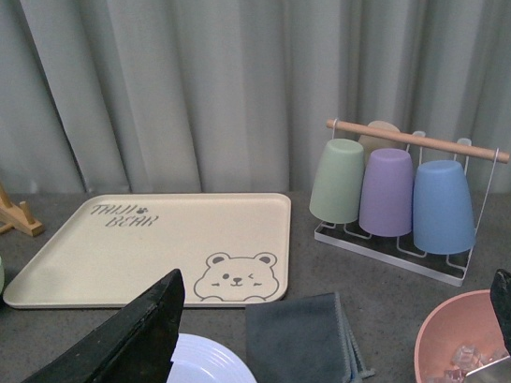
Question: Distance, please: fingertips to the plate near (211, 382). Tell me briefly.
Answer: 32.7cm.

